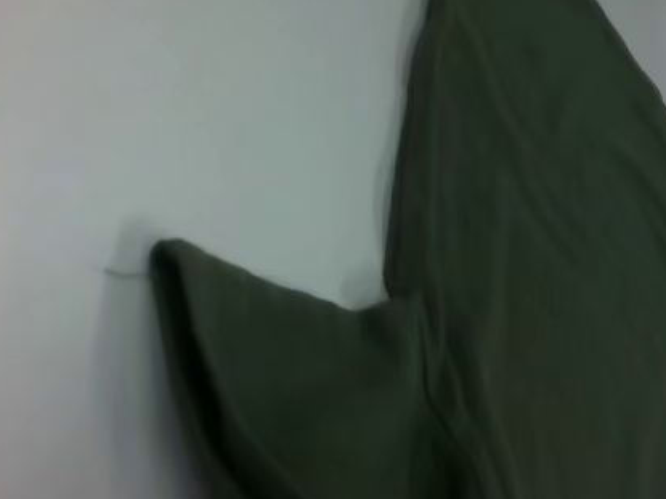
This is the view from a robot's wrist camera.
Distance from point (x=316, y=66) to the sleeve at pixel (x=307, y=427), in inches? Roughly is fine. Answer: 5 in
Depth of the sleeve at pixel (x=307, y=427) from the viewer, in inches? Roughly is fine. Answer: 9 in
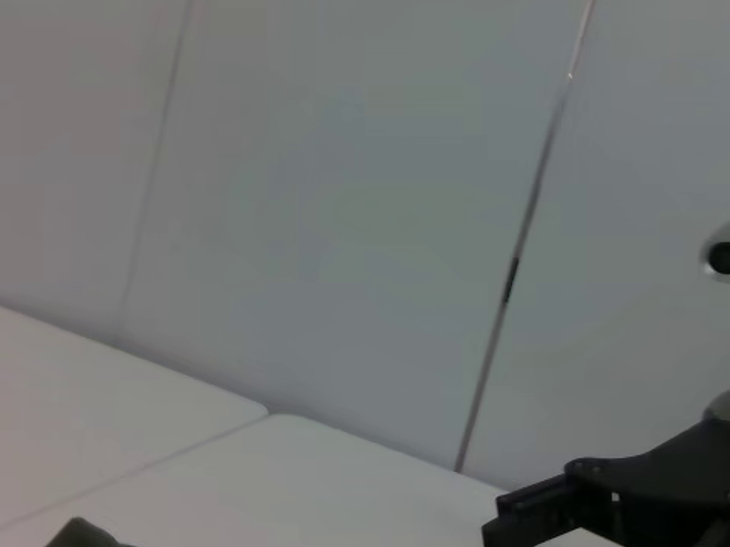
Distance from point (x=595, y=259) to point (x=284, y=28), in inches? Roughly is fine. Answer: 14 in
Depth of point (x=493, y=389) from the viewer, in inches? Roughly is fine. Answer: 31 in
